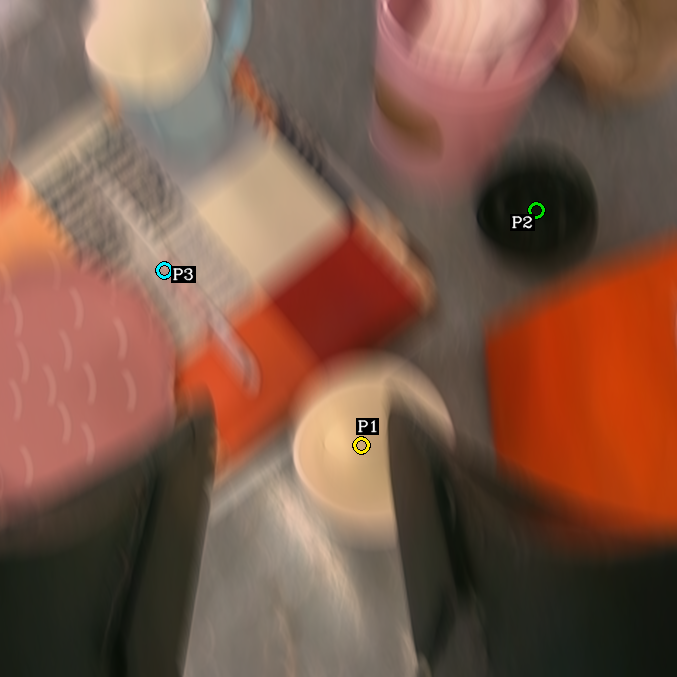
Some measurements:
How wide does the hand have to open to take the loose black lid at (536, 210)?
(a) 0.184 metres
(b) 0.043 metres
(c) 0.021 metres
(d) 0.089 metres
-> (d) 0.089 metres
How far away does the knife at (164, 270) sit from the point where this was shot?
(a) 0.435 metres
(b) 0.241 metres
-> (a) 0.435 metres
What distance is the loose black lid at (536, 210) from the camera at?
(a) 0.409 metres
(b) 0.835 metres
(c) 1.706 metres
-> (a) 0.409 metres
